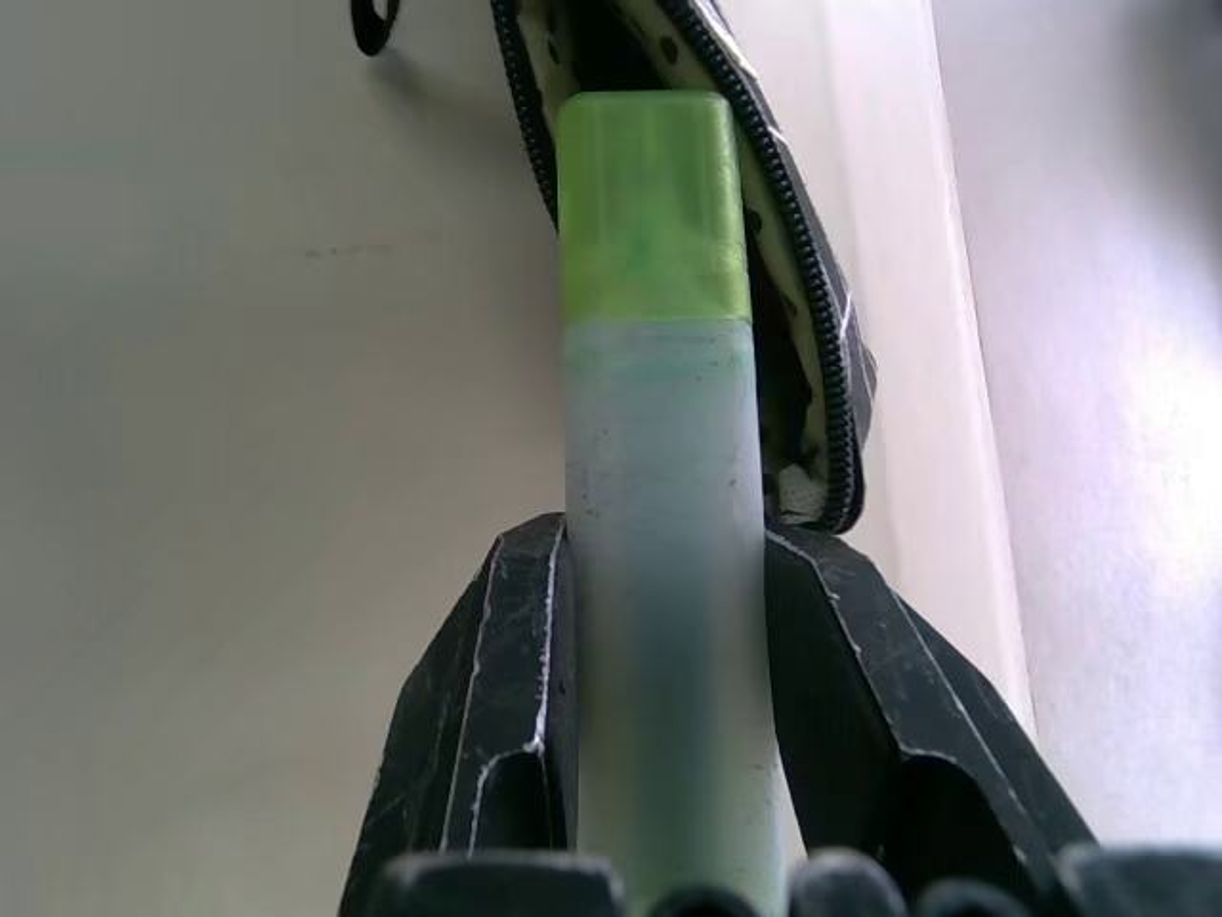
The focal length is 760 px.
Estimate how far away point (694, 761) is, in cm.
8.3
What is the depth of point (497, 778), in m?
0.06
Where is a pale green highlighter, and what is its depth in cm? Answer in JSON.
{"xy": [676, 763], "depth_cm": 8.3}
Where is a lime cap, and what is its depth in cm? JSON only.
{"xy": [646, 163], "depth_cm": 9.2}
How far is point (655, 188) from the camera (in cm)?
9.2
